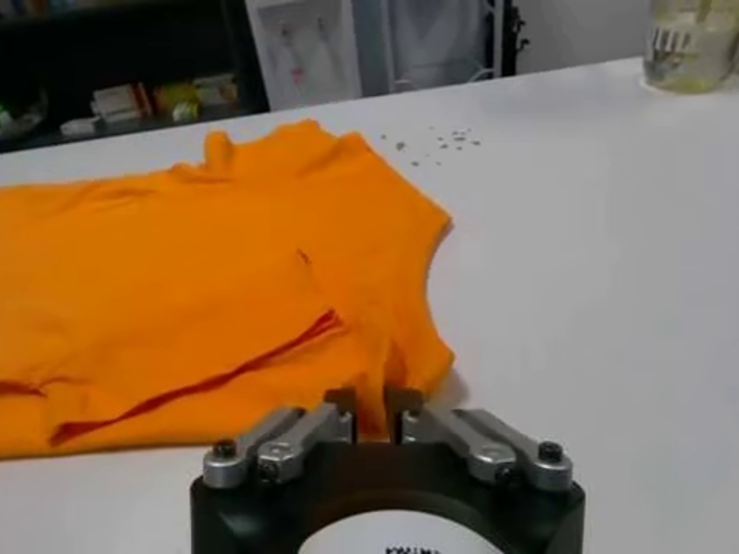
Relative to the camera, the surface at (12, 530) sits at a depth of 0.212 m.
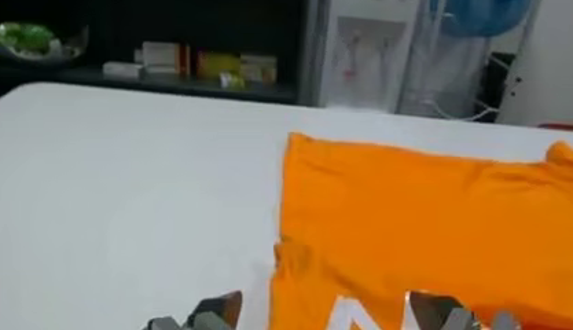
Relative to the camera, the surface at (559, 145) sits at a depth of 0.536 m.
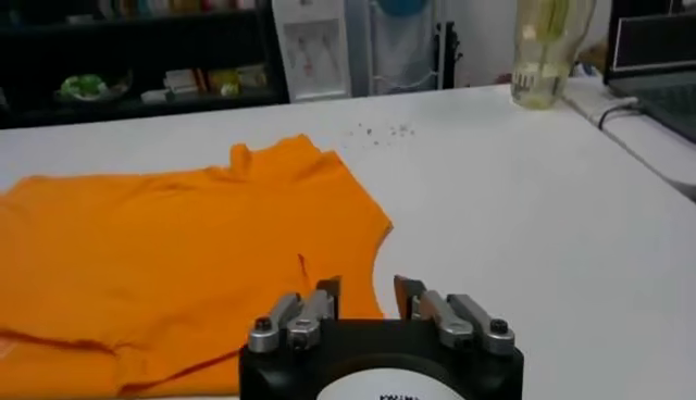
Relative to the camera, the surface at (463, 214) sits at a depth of 0.408 m.
